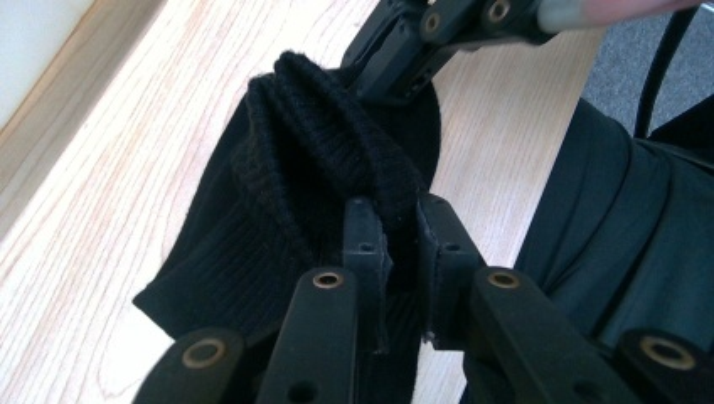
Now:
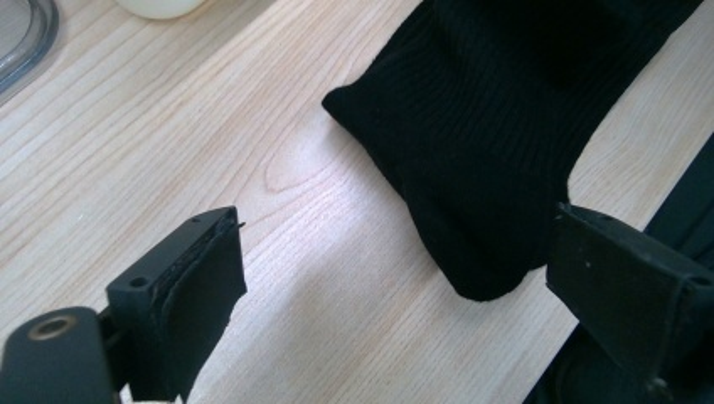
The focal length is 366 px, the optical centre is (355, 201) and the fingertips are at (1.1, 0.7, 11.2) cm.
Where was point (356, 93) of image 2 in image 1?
[167, 295]
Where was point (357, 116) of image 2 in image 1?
[172, 321]
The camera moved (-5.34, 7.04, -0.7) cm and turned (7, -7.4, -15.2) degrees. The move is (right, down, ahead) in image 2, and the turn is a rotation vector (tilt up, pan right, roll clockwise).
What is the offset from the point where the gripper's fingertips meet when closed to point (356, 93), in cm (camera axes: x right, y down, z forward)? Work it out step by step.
Same point in image 1: (167, 295)
Lens distortion: small
Without the rotation = (167, 295) rotated by (-7, 7.4, 15.2) degrees = (195, 291)
Shift in y = 291 - 93 = 198 px
Pixels from centre = 291 - 201 = 90 px
Depth = (focal length · move down - pixels from centre · move ahead) / shift = (366 · 7.04 - 90 · (-0.7)) / 198 = (2576.64 - (-63)) / 198 = 2639.64 / 198 = 13.3 cm
Right of the camera = (x - centre x) · depth / focal length = (356 - 355) · 13.3 / 366 = 0.0 cm
Down from the camera = (y - centre y) · depth / focal length = (93 - 201) · 13.3 / 366 = -3.9 cm
From the fingertips = (right, down, depth) - fingertips = (0.0, -3.9, 13.3) - (1.1, 0.7, 11.2) = (-1.1, -4.6, 2.1) cm
Would closing now pinch that exact spot? no
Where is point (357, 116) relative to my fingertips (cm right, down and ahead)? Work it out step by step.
Same point in image 1: (172, 321)
Lens distortion: small
Without the rotation = (172, 321) rotated by (-7, 7.4, 15.2) degrees = (192, 317)
Shift in y = 317 - 116 = 201 px
Pixels from centre = 317 - 201 = 116 px
Depth = (focal length · move down - pixels from centre · move ahead) / shift = (366 · 7.04 - 116 · (-0.7)) / 201 = (2576.64 - (-81.2)) / 201 = 2657.84 / 201 = 13.2 cm
Right of the camera = (x - centre x) · depth / focal length = (357 - 355) · 13.2 / 366 = 0.1 cm
Down from the camera = (y - centre y) · depth / focal length = (116 - 201) · 13.2 / 366 = -3.1 cm
From the fingertips = (right, down, depth) - fingertips = (0.1, -3.1, 13.2) - (1.1, 0.7, 11.2) = (-1.0, -3.8, 2.0) cm
Would closing now pinch that exact spot? no
